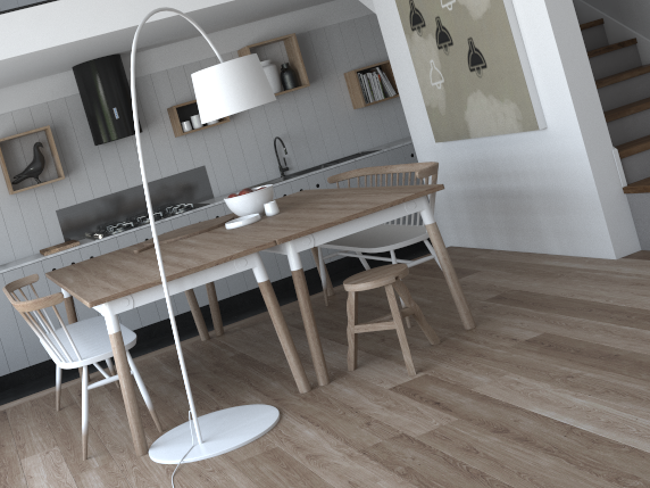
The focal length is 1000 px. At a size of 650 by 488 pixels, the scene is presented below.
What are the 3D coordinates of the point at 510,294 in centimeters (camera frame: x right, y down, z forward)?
(103, 27, 573)

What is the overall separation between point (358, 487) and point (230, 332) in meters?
3.24

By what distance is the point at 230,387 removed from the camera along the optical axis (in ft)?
17.7

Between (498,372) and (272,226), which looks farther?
(272,226)

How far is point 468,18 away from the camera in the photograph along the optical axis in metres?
6.27

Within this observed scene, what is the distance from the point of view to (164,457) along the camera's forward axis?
4489 millimetres

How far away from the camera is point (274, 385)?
5.21m

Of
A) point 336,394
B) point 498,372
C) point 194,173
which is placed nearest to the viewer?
point 498,372

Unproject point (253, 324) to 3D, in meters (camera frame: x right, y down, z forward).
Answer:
(-0.48, 0.54, 6.81)

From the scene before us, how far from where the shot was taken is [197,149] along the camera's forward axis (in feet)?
28.5

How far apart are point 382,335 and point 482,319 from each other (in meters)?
0.57

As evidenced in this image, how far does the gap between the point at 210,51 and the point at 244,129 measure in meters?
0.75

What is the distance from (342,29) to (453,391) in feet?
17.8

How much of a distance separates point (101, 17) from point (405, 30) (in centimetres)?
213

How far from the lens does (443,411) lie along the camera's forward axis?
4163 millimetres

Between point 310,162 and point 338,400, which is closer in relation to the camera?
point 338,400

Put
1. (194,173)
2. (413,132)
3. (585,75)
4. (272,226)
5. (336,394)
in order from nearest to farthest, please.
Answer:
(336,394) → (272,226) → (585,75) → (413,132) → (194,173)

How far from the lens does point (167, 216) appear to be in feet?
26.5

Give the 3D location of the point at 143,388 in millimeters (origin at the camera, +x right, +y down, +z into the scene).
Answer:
(-881, 701, 4916)

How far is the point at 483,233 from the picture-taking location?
23.4 ft

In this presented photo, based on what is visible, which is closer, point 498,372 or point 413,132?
point 498,372

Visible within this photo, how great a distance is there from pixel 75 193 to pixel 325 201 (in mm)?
3228

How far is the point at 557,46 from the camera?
5664 mm
